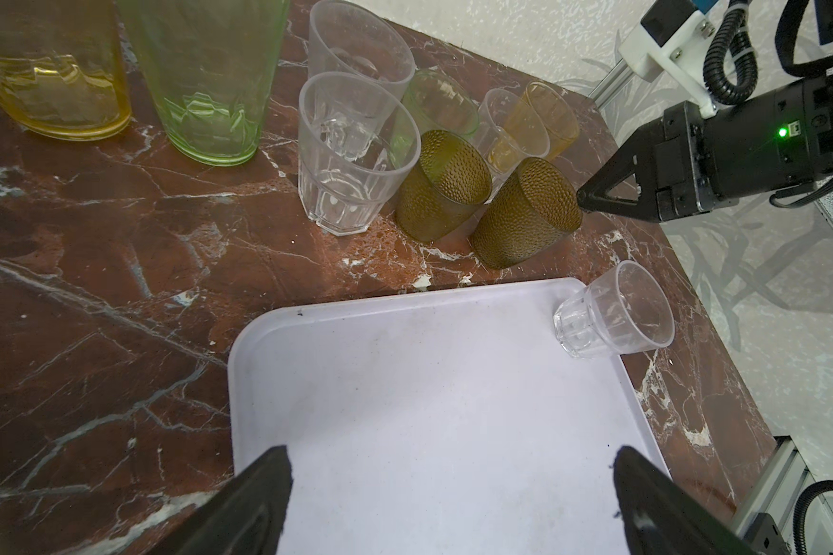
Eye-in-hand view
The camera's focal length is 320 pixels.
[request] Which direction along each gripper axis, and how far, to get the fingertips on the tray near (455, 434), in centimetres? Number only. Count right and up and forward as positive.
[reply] [0.2, -12.9, 11.8]
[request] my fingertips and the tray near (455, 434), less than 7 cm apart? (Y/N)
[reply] N
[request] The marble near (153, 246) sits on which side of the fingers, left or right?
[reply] left
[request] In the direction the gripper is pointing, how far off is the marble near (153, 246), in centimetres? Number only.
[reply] 13.9
